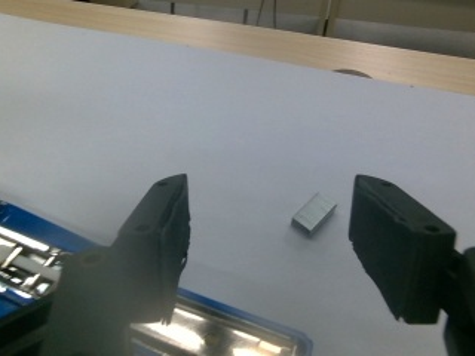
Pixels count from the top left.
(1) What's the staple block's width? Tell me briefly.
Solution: 1.4 centimeters, roughly.
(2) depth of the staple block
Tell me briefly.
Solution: Close to 17.2 centimeters.
